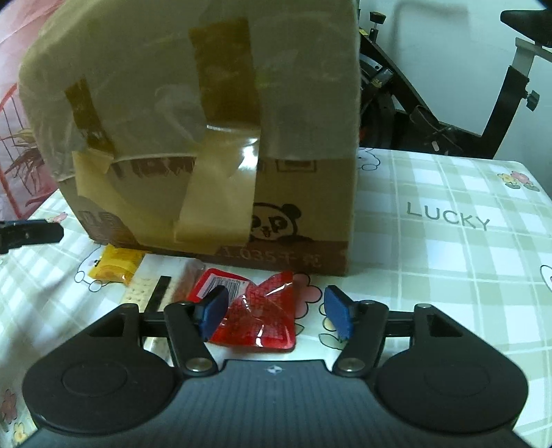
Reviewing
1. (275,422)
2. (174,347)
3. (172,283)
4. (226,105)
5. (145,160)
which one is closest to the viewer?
(275,422)

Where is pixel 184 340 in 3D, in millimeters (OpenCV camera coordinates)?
(-27, 34, 67)

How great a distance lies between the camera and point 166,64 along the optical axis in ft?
0.33

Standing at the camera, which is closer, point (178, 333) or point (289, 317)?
point (178, 333)

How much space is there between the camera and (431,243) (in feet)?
0.62

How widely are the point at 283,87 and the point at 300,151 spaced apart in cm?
3.3

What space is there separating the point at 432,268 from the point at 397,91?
0.75 metres

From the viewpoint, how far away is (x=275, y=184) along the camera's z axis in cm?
14.0

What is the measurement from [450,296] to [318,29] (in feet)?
0.60

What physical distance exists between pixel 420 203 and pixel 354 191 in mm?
139

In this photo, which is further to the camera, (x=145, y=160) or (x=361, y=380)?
(x=145, y=160)

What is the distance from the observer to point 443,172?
267mm

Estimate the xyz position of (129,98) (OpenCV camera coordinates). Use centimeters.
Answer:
(-8.3, -7.2, 11.8)

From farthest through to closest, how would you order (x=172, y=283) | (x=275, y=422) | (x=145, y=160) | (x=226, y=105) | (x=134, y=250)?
(x=134, y=250)
(x=172, y=283)
(x=145, y=160)
(x=226, y=105)
(x=275, y=422)

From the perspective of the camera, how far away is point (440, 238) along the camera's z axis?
0.19 metres

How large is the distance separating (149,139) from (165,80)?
41 millimetres

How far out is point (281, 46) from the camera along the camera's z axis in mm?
89

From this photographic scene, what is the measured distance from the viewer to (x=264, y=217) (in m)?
0.16

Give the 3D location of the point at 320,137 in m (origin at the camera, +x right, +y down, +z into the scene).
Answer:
(0.021, -0.041, 0.115)

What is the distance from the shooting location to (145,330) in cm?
8.1

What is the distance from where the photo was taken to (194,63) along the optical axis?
0.328ft

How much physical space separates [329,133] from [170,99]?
3.25 inches

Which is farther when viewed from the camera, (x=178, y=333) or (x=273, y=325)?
(x=273, y=325)
